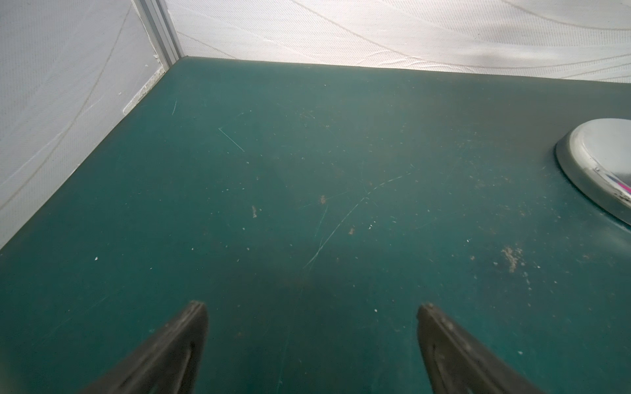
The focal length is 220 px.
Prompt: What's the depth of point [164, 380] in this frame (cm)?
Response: Approximately 7 cm

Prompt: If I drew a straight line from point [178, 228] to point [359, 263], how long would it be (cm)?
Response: Approximately 15 cm

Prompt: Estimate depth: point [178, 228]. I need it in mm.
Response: Approximately 188 mm

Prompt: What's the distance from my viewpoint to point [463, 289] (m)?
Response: Approximately 0.16 m

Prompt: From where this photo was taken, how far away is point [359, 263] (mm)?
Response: Approximately 169 mm

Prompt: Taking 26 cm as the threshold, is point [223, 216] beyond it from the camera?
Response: No

